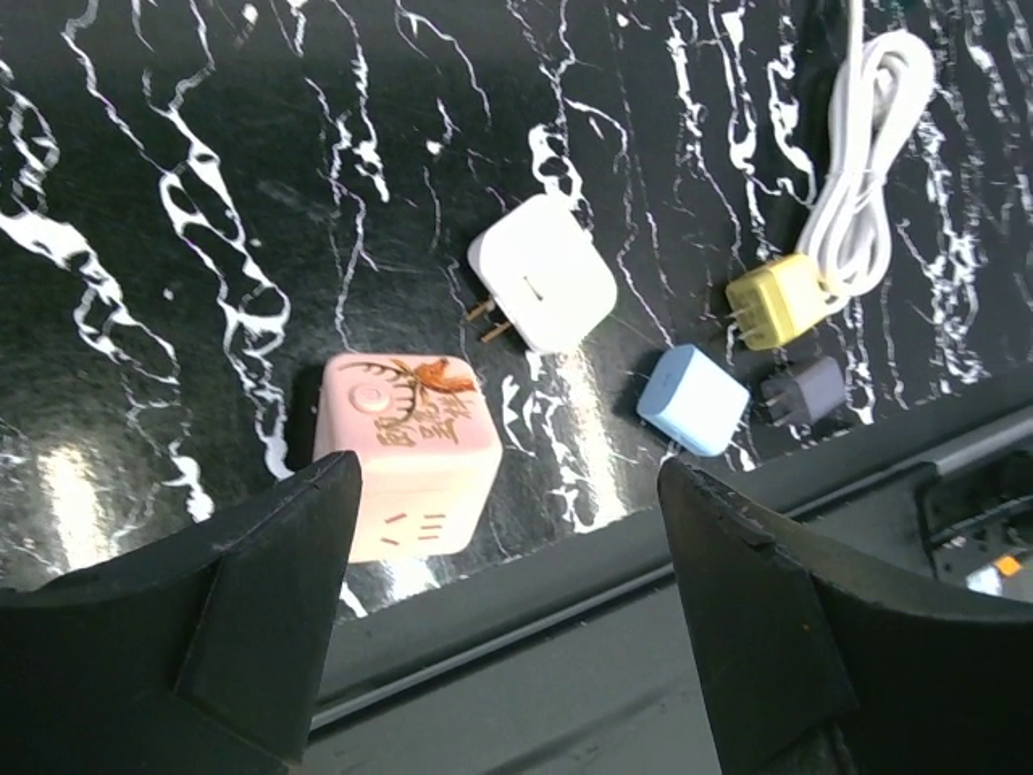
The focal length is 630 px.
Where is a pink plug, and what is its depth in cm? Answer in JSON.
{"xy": [410, 412], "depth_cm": 21.6}
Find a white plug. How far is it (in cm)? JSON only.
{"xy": [539, 265], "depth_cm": 28.7}
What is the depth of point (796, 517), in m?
0.379
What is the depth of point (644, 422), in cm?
33.2
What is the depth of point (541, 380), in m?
0.309
